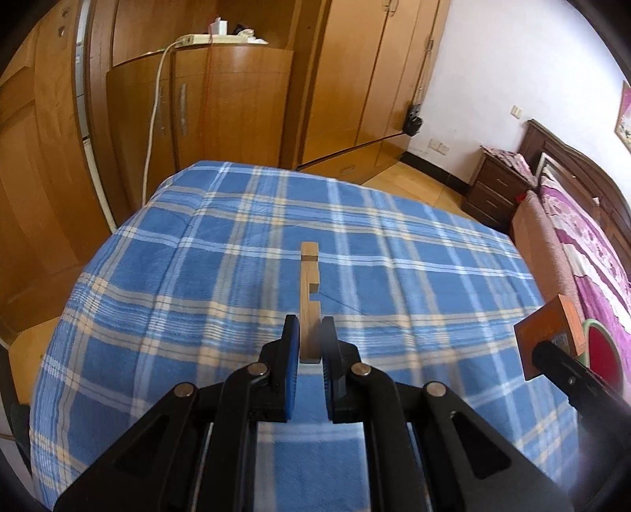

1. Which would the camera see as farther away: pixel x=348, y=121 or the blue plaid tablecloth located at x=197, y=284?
Pixel x=348, y=121
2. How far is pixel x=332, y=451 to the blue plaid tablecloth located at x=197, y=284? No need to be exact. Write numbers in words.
Sixteen centimetres
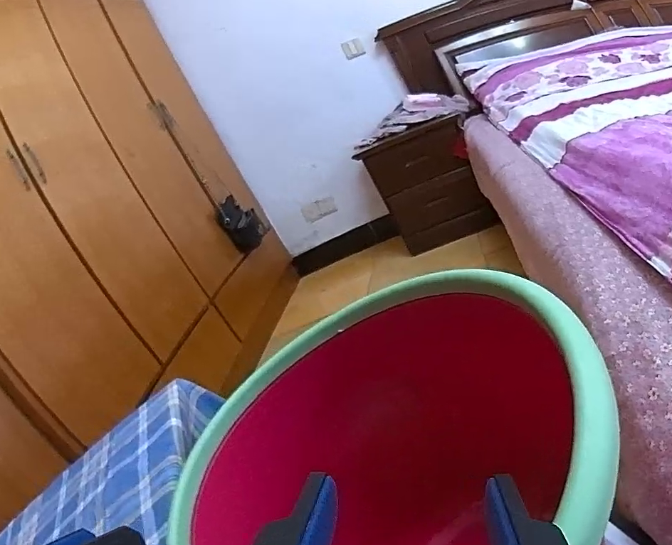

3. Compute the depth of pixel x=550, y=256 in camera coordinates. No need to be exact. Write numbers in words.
Fifty-six centimetres
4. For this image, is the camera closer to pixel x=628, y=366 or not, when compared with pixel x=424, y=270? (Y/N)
Y
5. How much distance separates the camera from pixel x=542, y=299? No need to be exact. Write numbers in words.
Eighteen centimetres
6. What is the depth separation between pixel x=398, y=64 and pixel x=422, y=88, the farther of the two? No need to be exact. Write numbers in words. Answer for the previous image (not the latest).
Forty-five centimetres
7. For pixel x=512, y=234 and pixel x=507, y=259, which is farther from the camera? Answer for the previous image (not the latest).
Pixel x=512, y=234
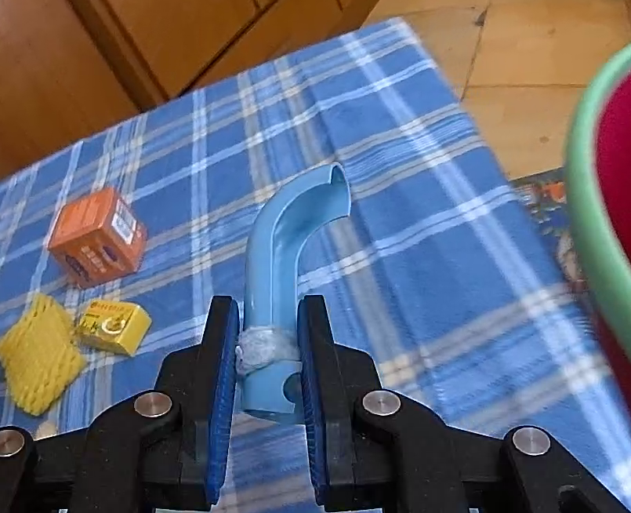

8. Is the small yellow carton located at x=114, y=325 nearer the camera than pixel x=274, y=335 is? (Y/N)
N
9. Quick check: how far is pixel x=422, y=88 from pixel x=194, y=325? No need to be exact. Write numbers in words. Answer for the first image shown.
One hundred ninety-eight centimetres
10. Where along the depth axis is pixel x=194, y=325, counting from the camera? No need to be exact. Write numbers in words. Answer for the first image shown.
Sixteen centimetres
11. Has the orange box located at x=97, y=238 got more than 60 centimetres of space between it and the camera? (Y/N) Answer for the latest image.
N
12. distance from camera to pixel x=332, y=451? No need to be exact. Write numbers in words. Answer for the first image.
Twelve centimetres
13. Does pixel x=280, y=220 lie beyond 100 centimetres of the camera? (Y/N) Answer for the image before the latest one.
Y
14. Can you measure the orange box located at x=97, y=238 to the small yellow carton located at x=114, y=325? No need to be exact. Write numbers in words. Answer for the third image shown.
Six centimetres
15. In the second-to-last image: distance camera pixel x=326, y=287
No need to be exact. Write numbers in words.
Two hundred eleven centimetres
